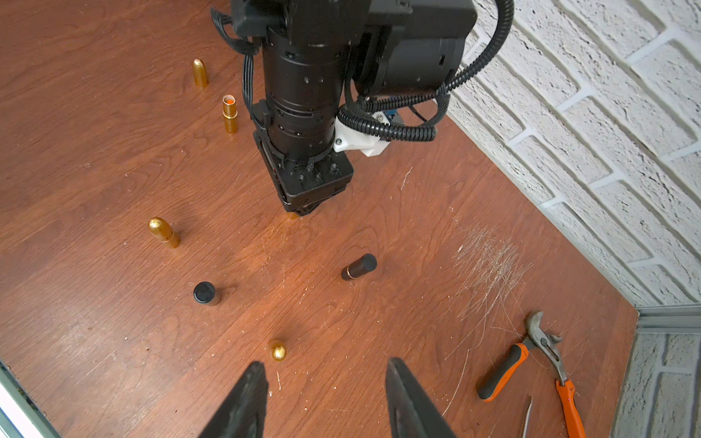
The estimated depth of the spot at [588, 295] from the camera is fifty-four centimetres.
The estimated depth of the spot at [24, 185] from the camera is twenty-nine centimetres.
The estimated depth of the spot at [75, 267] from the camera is twenty-eight centimetres.
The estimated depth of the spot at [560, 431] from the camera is forty-four centimetres.
